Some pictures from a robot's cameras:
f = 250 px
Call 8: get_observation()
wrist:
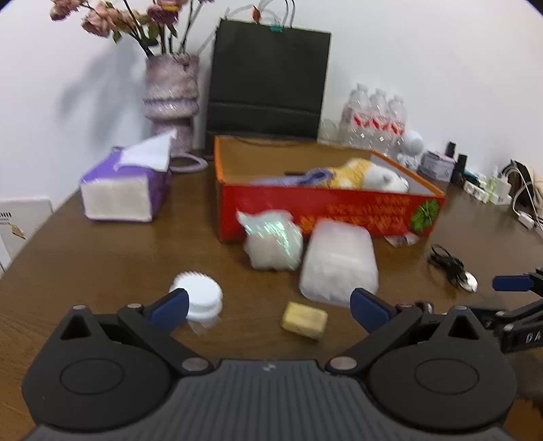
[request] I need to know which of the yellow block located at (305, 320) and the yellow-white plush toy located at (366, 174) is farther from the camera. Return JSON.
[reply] {"value": "yellow-white plush toy"}
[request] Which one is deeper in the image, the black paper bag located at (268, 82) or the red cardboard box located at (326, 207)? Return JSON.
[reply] {"value": "black paper bag"}
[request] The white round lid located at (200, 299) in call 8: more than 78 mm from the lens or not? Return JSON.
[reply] {"value": true}
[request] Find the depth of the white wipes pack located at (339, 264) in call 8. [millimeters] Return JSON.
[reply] {"value_mm": 200}
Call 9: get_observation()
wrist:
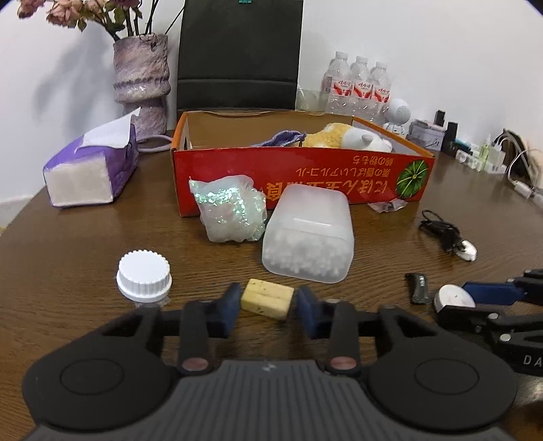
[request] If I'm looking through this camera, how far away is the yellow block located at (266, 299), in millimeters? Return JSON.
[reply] {"value_mm": 156}
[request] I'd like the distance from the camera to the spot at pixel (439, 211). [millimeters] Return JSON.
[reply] {"value_mm": 304}
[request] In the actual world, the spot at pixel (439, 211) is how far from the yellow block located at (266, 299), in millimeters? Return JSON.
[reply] {"value_mm": 295}
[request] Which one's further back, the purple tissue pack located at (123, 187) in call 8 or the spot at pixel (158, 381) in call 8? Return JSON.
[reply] {"value": "purple tissue pack located at (123, 187) in call 8"}
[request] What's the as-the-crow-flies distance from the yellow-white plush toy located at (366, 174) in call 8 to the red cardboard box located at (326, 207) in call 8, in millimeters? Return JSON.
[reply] {"value_mm": 134}
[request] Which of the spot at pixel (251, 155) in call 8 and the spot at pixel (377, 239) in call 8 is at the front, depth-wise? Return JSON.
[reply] {"value": "spot at pixel (377, 239) in call 8"}
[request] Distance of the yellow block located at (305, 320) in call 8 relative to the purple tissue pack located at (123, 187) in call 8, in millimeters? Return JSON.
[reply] {"value_mm": 248}
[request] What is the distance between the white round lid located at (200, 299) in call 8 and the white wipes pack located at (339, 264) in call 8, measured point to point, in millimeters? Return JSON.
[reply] {"value_mm": 112}
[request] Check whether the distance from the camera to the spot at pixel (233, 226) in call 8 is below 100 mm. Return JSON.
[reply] {"value": false}
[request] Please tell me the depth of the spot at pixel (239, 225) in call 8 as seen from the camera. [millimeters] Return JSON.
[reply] {"value_mm": 266}
